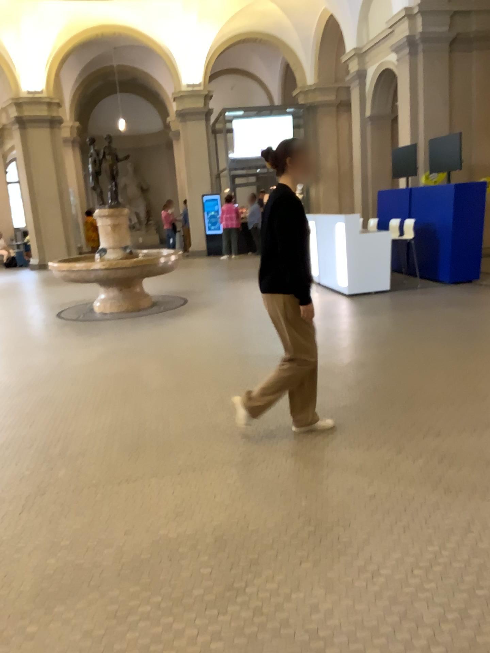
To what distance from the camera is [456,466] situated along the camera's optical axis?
2832 mm

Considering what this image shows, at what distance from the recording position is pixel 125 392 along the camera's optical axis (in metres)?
4.35

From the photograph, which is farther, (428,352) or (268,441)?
(428,352)

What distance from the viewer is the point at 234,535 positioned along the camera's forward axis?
2.39 m

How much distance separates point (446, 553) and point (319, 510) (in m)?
0.59

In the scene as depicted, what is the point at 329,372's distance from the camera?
4527mm

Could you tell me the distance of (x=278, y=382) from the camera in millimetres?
3184

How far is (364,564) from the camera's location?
2145mm

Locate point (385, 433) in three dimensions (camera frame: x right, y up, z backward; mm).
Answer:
(836, -654, -3285)

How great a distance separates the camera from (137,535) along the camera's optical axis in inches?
96.1

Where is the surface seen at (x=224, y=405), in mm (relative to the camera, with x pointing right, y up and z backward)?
(-154, -582, -3930)

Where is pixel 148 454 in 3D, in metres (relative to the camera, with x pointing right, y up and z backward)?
(-0.58, -0.77, -3.24)

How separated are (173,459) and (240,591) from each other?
47.3 inches

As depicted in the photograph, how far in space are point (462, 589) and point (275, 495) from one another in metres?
0.96

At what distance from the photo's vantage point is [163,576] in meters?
2.16

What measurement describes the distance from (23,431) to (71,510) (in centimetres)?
126

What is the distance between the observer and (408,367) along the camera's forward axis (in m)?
4.49

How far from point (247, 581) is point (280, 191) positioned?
6.23 ft

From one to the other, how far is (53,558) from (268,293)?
167 centimetres
